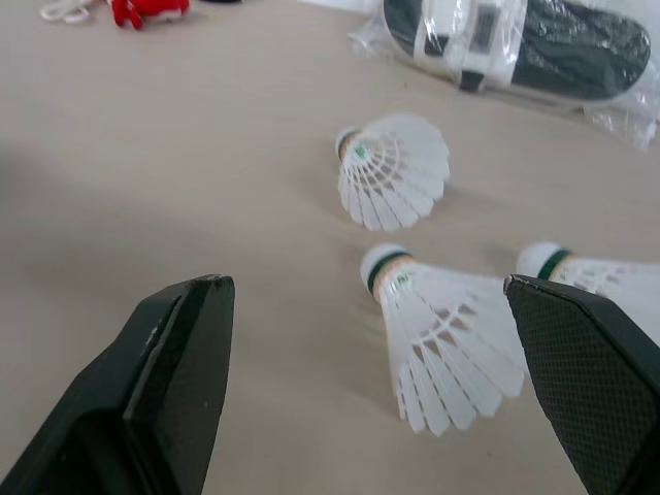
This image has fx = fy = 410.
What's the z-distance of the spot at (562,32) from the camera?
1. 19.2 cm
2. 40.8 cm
2. 40.8 cm
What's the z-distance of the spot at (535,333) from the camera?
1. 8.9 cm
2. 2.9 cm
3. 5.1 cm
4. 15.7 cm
1. 8.9 cm
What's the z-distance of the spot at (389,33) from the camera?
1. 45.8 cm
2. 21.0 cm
1. 45.8 cm
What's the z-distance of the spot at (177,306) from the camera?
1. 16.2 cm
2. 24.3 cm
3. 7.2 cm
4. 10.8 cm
3. 7.2 cm
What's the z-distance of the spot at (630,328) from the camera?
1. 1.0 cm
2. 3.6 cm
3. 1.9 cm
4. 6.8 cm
4. 6.8 cm
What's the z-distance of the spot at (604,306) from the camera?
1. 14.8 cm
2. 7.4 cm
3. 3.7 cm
2. 7.4 cm
